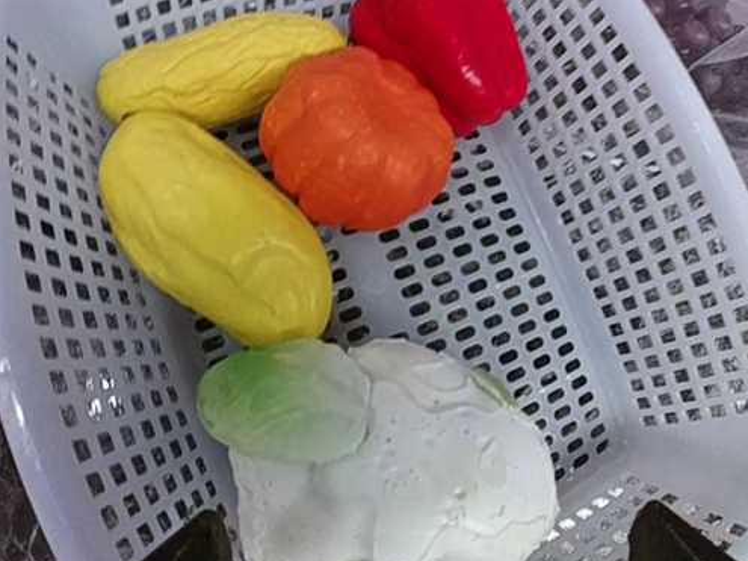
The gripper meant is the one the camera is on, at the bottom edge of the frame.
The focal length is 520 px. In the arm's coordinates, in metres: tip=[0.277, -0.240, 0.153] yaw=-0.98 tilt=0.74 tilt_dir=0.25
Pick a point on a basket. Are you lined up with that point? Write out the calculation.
Basket: at (590, 262)
Going straight down, the gripper lands at: (375, 492)
Gap right in the image ≈ 0.115 m
Gap up in the image ≈ 0.093 m
Image right, in the arm's axes = (cos(yaw), sin(yaw)) = (cos(-0.98), sin(-0.98)) = (0.557, -0.830)
Image up, in the arm's axes = (-sin(yaw), cos(yaw)) = (0.830, 0.557)
Move = gap right × image right + gap up × image up = 0.115 × (0.557, -0.830) + 0.093 × (0.830, 0.557) = (0.141, -0.044) m
New position = tip + move = (0.277, -0.240) + (0.141, -0.044) = (0.418, -0.284) m
Distance to move = √(0.141² + (-0.044)²) = 0.148 m
Lined up (within 0.02 m)? 0.148 ≥ 0.02, so no
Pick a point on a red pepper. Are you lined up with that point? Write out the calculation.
Red pepper: at (431, 12)
Going straight down, the gripper lands at: (375, 492)
Gap right in the image ≈ 0.023 m
Gap up in the image ≈ 0.190 m
Image right, in the arm's axes = (cos(yaw), sin(yaw)) = (cos(-0.98), sin(-0.98)) = (0.557, -0.830)
Image up, in the arm's axes = (-sin(yaw), cos(yaw)) = (0.830, 0.557)
Move = gap right × image right + gap up × image up = 0.023 × (0.557, -0.830) + 0.190 × (0.830, 0.557) = (0.171, 0.087) m
New position = tip + move = (0.277, -0.240) + (0.171, 0.087) = (0.448, -0.153) m
Distance to move = √(0.171² + 0.087²) = 0.192 m
Lined up (within 0.02 m)? 0.192 ≥ 0.02, so no
